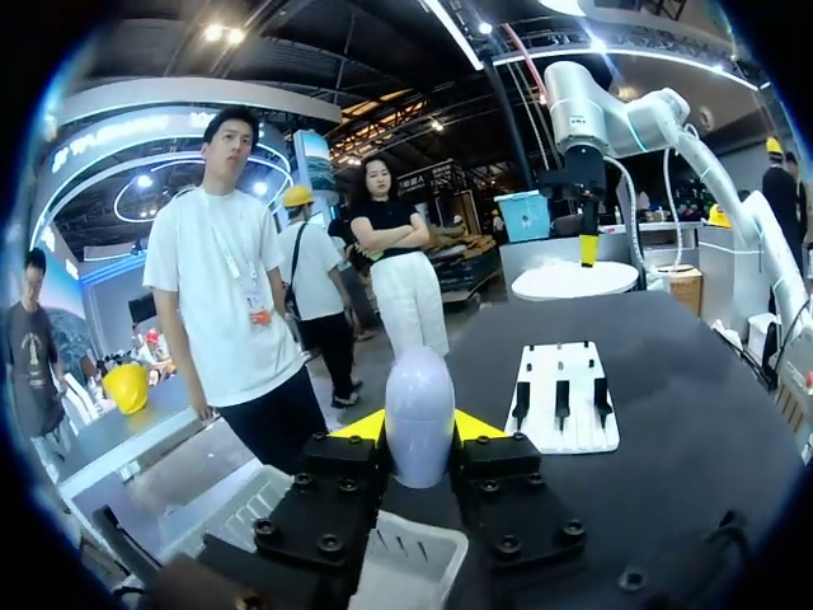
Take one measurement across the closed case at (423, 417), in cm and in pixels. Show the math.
Physical size: about 2.4 cm
Opposite edges: (385, 417), (454, 417)
Size in the image = 454 - 385 = 69 px
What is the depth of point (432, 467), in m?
0.09
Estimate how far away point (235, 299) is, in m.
0.62
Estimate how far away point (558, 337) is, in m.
0.56
